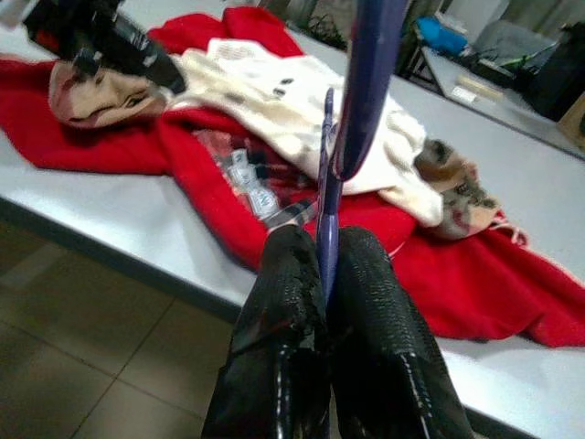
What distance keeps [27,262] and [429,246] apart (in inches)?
40.40

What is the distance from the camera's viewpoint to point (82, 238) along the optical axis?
7.33 inches

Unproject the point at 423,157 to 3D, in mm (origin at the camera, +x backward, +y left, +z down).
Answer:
(-320, -114, -50)

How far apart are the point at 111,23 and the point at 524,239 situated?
1.168 ft

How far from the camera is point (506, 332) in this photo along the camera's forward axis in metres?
0.216

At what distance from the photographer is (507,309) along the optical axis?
22.8 cm

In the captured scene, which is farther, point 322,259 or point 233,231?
point 233,231

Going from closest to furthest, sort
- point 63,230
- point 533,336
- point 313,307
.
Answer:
1. point 313,307
2. point 63,230
3. point 533,336

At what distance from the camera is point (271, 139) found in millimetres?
261

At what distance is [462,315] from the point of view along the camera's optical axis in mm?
216

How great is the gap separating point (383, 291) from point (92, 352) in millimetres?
942

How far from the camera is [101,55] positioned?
225 mm

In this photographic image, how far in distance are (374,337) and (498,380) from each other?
0.188m

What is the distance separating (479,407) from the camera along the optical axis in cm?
18.5

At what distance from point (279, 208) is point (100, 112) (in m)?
0.119

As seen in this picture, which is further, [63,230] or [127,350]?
[127,350]

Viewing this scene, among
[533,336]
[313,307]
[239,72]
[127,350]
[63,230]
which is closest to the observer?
[313,307]

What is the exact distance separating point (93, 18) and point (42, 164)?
0.087 metres

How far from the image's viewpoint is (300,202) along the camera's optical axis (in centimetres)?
24.7

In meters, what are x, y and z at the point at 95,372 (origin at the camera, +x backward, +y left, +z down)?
(-0.804, 0.425, 0.341)

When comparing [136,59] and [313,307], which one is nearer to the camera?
[313,307]

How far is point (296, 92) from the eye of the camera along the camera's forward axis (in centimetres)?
32.8

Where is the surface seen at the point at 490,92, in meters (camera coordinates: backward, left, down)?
(-0.949, -0.510, -0.314)
